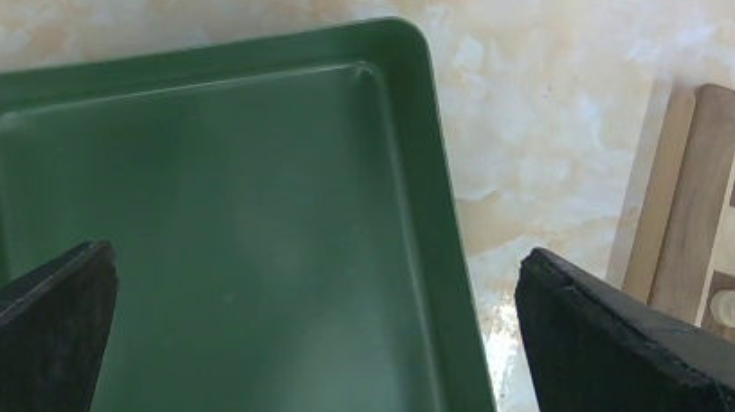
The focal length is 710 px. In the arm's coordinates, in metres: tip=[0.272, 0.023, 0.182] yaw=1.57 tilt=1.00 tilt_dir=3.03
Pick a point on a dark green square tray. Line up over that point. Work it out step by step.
Dark green square tray: pixel (294, 391)
Spot straight below the gripper: (257, 265)
Error right in the picture ~ 0.016 m
Error up in the picture ~ -0.055 m
Picture right, in the arm's axes = (cos(yaw), sin(yaw)) = (cos(1.57), sin(1.57)) = (0.001, 1.000)
Picture up, in the arm's axes = (-sin(yaw), cos(yaw)) = (-1.000, 0.001)
Move = error right * picture right + error up * picture up = 0.016 * (0.001, 1.000) + (-0.055) * (-1.000, 0.001) = (0.055, 0.016) m
New position = tip + move = (0.272, 0.023) + (0.055, 0.016) = (0.327, 0.039) m
Length of the move = sqrt(0.055**2 + 0.016**2) = 0.057 m
Lined up to begin with (within 0.02 m)? 0.057 >= 0.02, so no
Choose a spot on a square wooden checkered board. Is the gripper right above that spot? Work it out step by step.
Square wooden checkered board: pixel (726, 234)
Spot straight below the gripper: (257, 265)
Error right in the picture ~ 0.212 m
Error up in the picture ~ 0.012 m
Picture right, in the arm's axes = (cos(yaw), sin(yaw)) = (cos(1.57), sin(1.57)) = (0.001, 1.000)
Picture up, in the arm's axes = (-sin(yaw), cos(yaw)) = (-1.000, 0.001)
Move = error right * picture right + error up * picture up = 0.212 * (0.001, 1.000) + 0.012 * (-1.000, 0.001) = (-0.012, 0.212) m
New position = tip + move = (0.272, 0.023) + (-0.012, 0.212) = (0.260, 0.235) m
Length of the move = sqrt((-0.012)**2 + 0.212**2) = 0.212 m
Lined up (within 0.02 m)? 0.212 >= 0.02, so no
